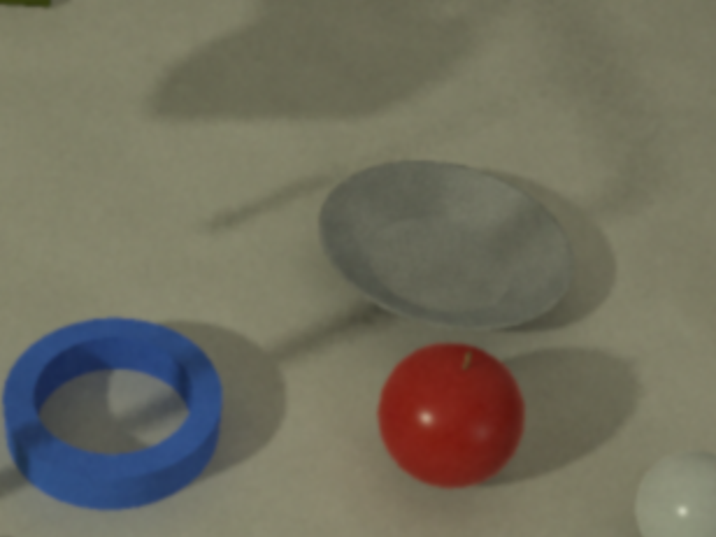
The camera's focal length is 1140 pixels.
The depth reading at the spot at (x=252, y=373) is 604 millimeters.
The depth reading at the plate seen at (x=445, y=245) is 702 millimeters.
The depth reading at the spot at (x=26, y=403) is 536 millimeters.
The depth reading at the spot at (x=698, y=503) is 515 millimeters.
